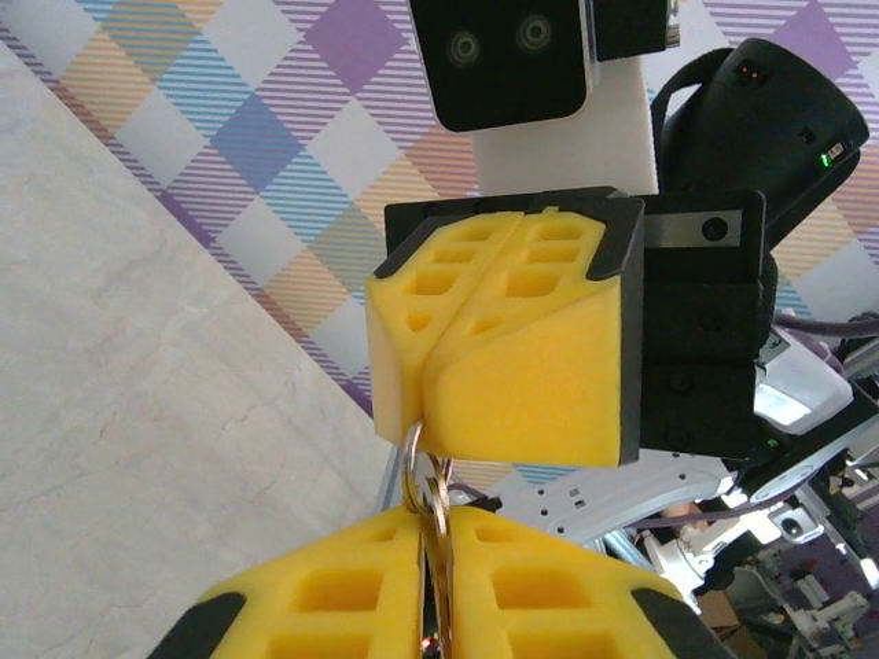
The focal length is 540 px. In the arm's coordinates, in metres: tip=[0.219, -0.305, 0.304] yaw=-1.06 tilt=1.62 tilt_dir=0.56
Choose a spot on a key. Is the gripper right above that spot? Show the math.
Key: at (434, 504)
Where the gripper would land: (436, 535)
Error right in the image ≈ -0.008 m
Error up in the image ≈ -0.007 m, after correcting for the viewing angle (in raw pixels, the point is above the landing spot)
Image right, in the arm's axes = (cos(yaw), sin(yaw)) = (cos(-1.06), sin(-1.06)) = (0.489, -0.872)
Image up, in the arm's axes = (-sin(yaw), cos(yaw)) = (0.872, 0.489)
Move = error right × image right + error up × image up = -0.008 × (0.489, -0.872) + (-0.007) × (0.872, 0.489) = (-0.010, 0.004) m
Goal = tip + move = (0.219, -0.305) + (-0.010, 0.004) = (0.209, -0.301) m
Length of the move = √((-0.010)² + 0.004²) = 0.011 m
Lined up (within 0.02 m)? 0.011 < 0.02, so yes
